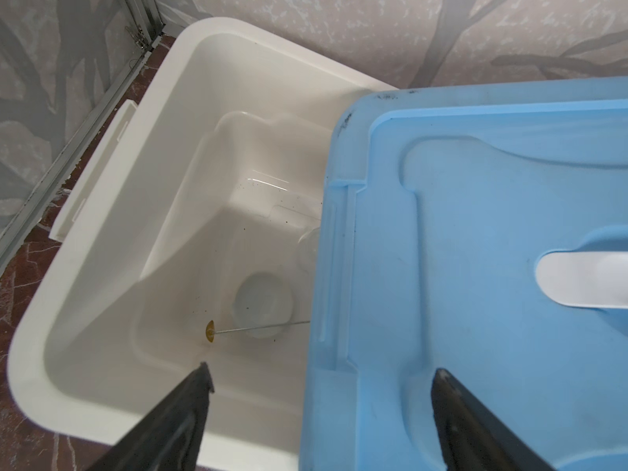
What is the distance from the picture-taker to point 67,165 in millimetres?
351

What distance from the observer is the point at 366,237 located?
14.1cm

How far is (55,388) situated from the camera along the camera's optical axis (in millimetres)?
119

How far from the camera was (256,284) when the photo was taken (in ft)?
1.027

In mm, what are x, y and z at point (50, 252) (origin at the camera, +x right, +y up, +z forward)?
(-275, -16, 282)

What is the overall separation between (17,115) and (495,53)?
20.98 inches

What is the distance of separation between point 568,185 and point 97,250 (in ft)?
0.828

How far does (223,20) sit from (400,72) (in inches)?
9.93

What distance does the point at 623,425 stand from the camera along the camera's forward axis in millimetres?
102

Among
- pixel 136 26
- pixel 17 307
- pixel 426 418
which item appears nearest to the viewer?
pixel 426 418

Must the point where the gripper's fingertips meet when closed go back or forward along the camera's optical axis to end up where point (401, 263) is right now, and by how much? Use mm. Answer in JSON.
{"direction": "forward", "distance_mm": 40}

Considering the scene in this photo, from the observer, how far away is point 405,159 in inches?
6.13

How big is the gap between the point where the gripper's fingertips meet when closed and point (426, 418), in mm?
51

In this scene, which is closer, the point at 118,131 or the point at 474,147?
the point at 474,147

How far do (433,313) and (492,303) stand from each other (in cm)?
2.9

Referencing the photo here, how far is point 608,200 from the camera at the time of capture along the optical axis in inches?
5.22

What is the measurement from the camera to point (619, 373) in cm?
10.9

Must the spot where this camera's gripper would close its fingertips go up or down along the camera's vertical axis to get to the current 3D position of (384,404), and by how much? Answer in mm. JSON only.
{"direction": "down", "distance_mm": 17}

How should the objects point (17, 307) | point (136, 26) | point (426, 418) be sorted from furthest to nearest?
point (136, 26)
point (17, 307)
point (426, 418)

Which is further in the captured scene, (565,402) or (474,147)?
(474,147)

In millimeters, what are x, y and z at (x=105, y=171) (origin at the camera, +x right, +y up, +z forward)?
(-113, 32, 146)

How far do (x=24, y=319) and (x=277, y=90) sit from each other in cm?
19.9

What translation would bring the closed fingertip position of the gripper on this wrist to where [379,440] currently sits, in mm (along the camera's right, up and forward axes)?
(26, -28, 14)

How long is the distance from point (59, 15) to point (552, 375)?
0.513 m

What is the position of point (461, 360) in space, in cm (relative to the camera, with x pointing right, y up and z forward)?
(6.6, -5.2, 11.7)

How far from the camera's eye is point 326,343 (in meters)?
0.121

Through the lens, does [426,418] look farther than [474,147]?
No
